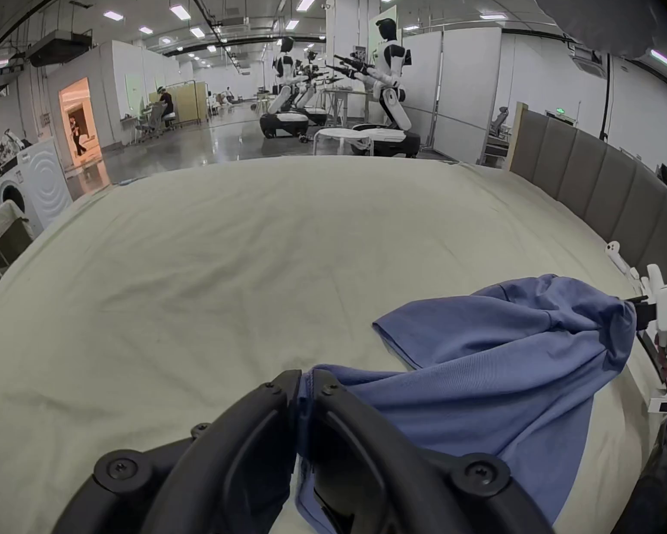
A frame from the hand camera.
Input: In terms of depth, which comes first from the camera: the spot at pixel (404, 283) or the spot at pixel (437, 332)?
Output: the spot at pixel (437, 332)
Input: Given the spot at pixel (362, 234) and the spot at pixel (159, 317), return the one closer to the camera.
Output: the spot at pixel (159, 317)
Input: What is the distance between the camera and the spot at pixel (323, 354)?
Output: 9.1in
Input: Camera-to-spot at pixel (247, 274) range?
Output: 12.3in
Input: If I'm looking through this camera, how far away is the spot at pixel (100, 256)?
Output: 12.4in
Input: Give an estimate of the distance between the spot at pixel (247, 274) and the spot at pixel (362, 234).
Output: 7.8in
